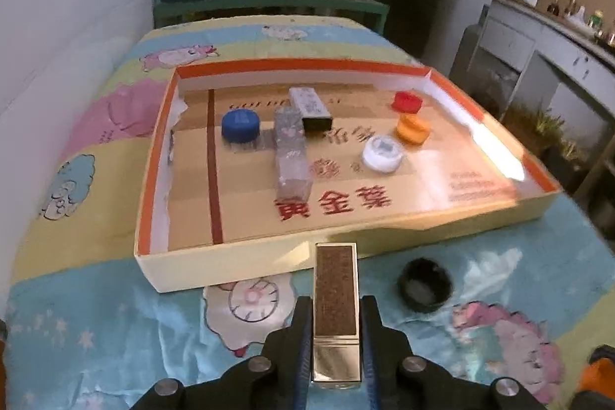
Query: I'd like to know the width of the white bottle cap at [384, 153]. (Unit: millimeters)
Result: 28
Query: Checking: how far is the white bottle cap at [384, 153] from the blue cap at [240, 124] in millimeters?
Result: 107
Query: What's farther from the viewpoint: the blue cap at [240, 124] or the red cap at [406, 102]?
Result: red cap
